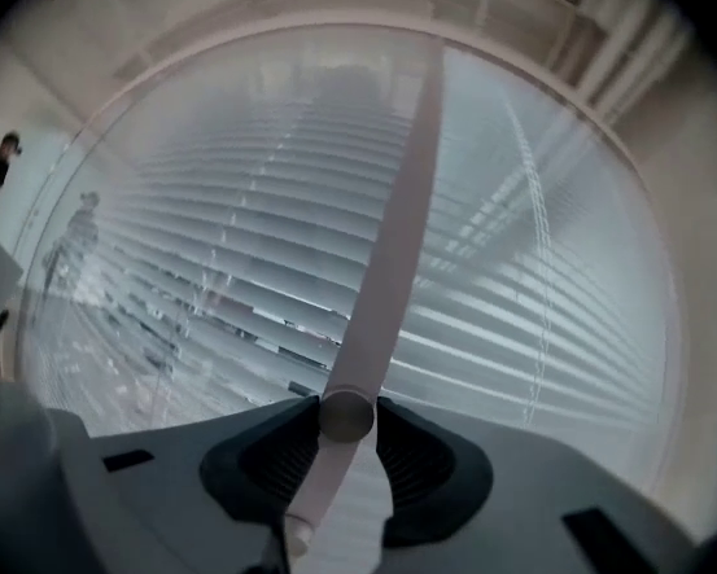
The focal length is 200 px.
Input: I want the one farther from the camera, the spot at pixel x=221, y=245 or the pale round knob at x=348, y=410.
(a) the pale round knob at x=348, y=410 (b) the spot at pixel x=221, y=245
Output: b
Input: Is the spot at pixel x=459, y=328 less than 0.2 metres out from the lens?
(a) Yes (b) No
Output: a
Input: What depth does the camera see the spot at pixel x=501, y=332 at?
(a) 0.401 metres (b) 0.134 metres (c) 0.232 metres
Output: b
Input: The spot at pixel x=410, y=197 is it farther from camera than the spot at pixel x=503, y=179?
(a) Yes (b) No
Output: b
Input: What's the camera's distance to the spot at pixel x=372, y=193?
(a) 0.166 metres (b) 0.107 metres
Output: a
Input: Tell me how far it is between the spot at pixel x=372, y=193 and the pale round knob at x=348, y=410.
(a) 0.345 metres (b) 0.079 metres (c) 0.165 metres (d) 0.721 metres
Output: c
